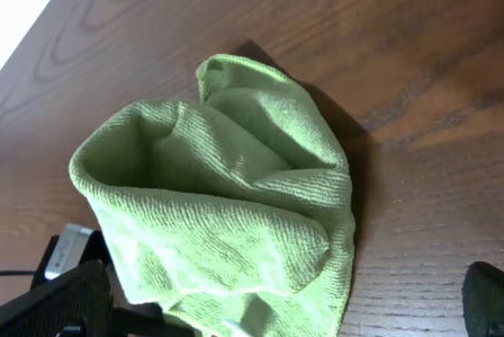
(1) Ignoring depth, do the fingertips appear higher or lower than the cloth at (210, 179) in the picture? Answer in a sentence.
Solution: The fingertips are lower in the picture.
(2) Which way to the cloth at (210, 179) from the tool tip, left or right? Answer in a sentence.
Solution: Horizontally, the cloth at (210, 179) is offset from the gripper to the left.
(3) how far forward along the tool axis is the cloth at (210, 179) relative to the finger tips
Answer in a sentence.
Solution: In the pointing direction, the distance still to close between the jaws and the cloth at (210, 179) is 3.7in.
